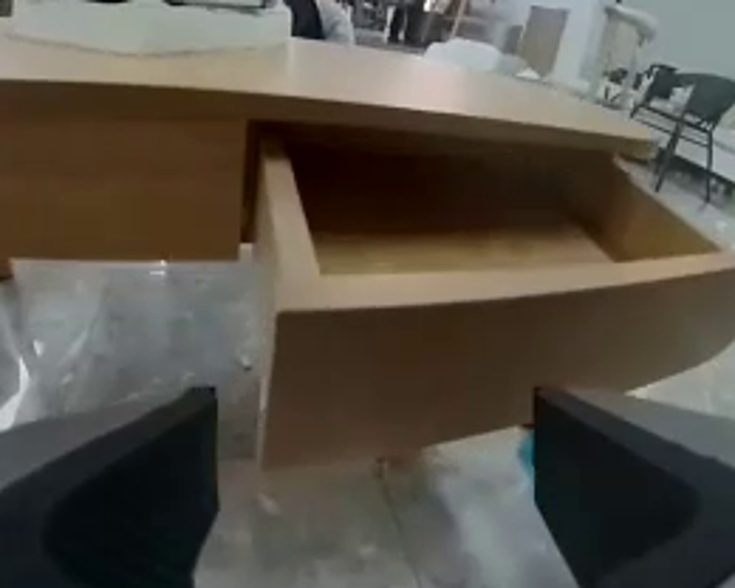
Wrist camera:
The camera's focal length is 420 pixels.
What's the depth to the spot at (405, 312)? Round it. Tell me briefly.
About 17cm from the camera.

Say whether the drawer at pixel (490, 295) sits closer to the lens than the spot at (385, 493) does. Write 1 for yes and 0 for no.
1

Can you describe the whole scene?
A light brown desk stands in a room with a grey floor, and one of its compartments is pulled out and empty. Two dark gripper fingers reach in from the bottom corners. In the background there is a dark chair on the right, along with other furniture and clutter.

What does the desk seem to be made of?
It seems to be made of wood or a wood-like material.

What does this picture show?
It shows a gripper's view of a piece of brown furniture with a drawer pulled open.

